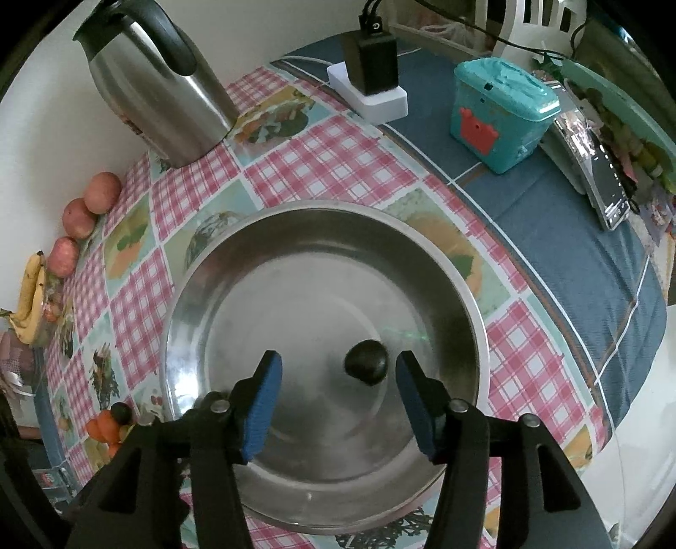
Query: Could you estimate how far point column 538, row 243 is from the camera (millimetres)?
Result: 166
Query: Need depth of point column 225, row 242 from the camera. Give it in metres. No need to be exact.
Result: 0.18
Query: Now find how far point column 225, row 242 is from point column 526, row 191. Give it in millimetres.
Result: 264
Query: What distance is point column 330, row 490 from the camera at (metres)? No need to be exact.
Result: 0.15
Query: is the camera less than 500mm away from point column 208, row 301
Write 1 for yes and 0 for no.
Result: 1
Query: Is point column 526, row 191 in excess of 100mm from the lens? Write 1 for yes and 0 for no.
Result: 1
